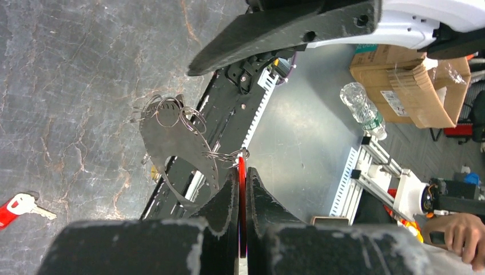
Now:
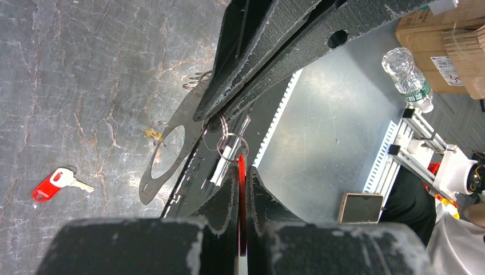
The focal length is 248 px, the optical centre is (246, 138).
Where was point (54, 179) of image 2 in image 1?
[12, 206]
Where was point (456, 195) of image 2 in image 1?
[414, 216]
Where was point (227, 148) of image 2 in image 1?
[197, 174]
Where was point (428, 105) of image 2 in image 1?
[382, 133]
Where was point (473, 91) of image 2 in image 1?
[417, 121]
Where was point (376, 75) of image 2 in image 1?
[335, 106]
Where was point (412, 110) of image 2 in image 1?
[369, 137]
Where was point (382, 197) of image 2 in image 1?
[348, 220]
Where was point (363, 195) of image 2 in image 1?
[330, 218]
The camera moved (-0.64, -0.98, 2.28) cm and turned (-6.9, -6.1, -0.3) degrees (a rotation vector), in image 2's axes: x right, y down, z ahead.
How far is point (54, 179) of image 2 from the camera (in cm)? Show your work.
In image 1: (12, 206)
Lens distortion: small
Without the rotation = (12, 206) rotated by (6.9, 6.1, 0.3) degrees = (62, 169)
Parallax in y = 169 - 179 = -10 px
Pixels from centre = 169 - 138 = 31 px
Depth = (focal length * move down - pixels from centre * move ahead) / parallax = (248 * (-0.98) - 31 * 2.28) / (-10) = (-243.04 - 70.68) / (-10) = -313.72 / (-10) = 31.4 cm
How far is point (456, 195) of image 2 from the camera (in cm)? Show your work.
In image 1: (414, 216)
Lens distortion: small
Without the rotation = (414, 216) rotated by (6.9, 6.1, 0.3) degrees = (449, 190)
Parallax in x = 449 - 456 = -7 px, too small to triangulate
Depth by eye ~ 85.6 cm
